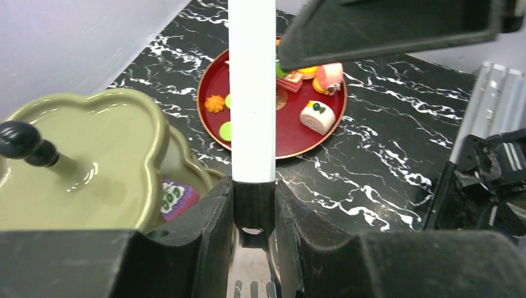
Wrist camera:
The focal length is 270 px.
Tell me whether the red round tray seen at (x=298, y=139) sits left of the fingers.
Nope

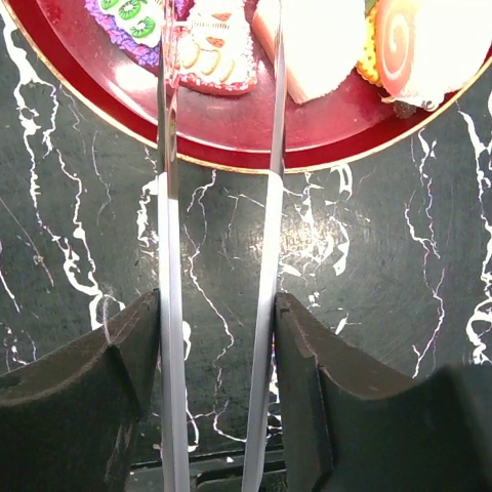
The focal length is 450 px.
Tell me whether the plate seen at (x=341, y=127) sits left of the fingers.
Nope

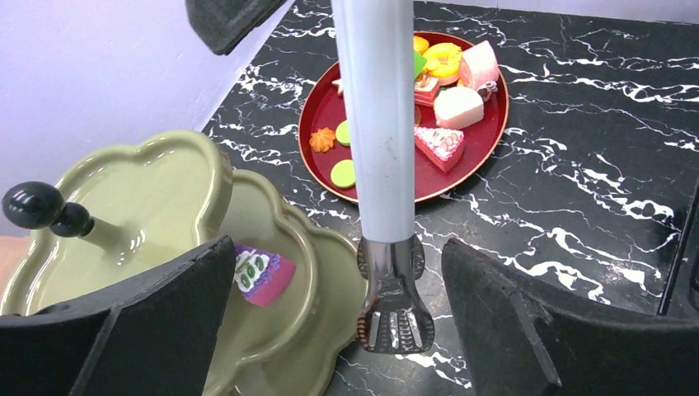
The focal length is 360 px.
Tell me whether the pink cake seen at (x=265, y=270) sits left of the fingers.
Yep

